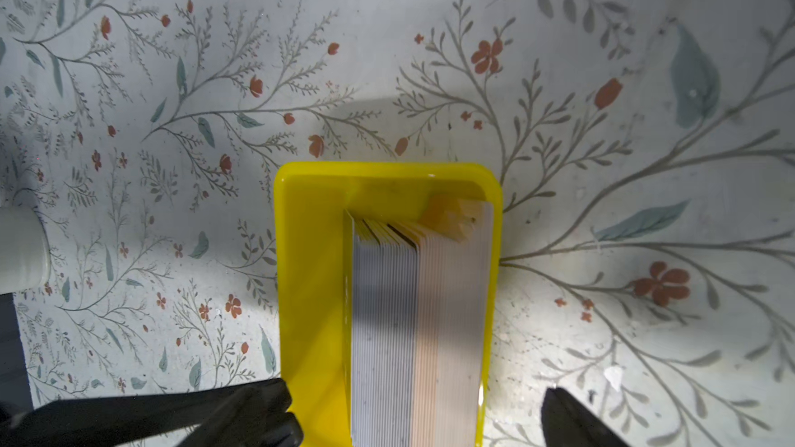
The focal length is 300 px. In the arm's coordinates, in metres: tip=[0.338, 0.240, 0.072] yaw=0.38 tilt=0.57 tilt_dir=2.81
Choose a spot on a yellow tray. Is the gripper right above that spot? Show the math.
Yellow tray: pixel (309, 261)
Spot straight below the gripper: (420, 377)
Error right in the picture ≈ -0.059 m
Error up in the picture ≈ 0.032 m
Picture right, in the arm's axes = (cos(yaw), sin(yaw)) = (cos(0.38), sin(0.38)) = (0.929, 0.371)
Picture up, in the arm's axes = (-sin(yaw), cos(yaw)) = (-0.371, 0.929)
Move = error right × picture right + error up × picture up = -0.059 × (0.929, 0.371) + 0.032 × (-0.371, 0.929) = (-0.067, 0.008) m
Target = tip + move = (0.338, 0.240) + (-0.067, 0.008) = (0.271, 0.248) m
Length of the move = √((-0.067)² + 0.008²) = 0.067 m
Lined up (within 0.02 m)? 0.067 ≥ 0.02, so no
